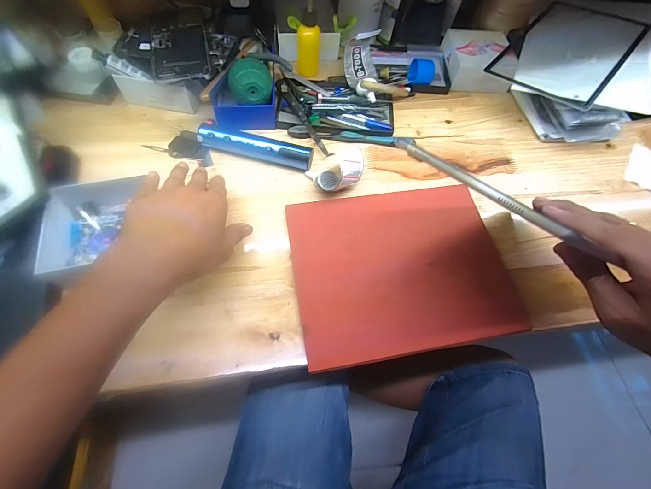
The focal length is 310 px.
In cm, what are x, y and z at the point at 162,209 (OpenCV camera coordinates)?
(-12.9, -2.8, 24.6)

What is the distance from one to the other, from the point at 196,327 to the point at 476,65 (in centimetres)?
52.7

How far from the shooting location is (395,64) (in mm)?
520

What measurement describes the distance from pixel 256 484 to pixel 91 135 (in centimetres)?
47.5

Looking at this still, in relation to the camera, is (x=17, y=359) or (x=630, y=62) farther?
(x=630, y=62)

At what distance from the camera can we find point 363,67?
18.20 inches

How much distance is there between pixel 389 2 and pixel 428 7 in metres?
0.07

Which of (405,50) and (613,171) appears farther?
(405,50)

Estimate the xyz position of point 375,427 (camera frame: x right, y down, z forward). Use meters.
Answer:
(0.129, 0.473, 0.825)

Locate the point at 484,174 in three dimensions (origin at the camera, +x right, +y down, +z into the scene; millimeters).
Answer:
(225, -100, 439)

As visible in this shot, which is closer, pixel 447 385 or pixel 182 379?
pixel 182 379

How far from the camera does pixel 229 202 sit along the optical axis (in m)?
0.39

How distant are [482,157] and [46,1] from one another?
65.2 cm

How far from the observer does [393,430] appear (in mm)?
803

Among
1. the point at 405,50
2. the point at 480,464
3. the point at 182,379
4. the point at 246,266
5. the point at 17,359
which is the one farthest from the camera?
the point at 405,50

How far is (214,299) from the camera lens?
1.095 ft

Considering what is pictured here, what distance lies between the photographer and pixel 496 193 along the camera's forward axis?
19.1 cm

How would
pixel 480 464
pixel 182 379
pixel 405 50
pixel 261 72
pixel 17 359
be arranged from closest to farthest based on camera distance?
pixel 17 359 → pixel 182 379 → pixel 261 72 → pixel 480 464 → pixel 405 50

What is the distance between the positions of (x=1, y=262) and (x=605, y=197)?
0.73m

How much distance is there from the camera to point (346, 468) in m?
0.42

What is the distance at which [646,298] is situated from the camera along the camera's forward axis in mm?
215

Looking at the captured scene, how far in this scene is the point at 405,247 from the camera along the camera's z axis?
37.1 cm

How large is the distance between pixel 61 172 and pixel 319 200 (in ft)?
1.01
